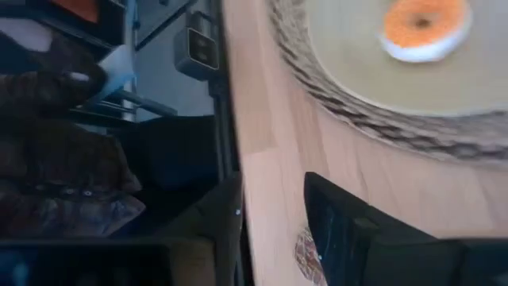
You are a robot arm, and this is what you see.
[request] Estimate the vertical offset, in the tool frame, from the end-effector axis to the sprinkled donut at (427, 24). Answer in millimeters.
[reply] up: 69
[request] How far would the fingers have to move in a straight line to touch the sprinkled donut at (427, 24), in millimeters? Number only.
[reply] 149
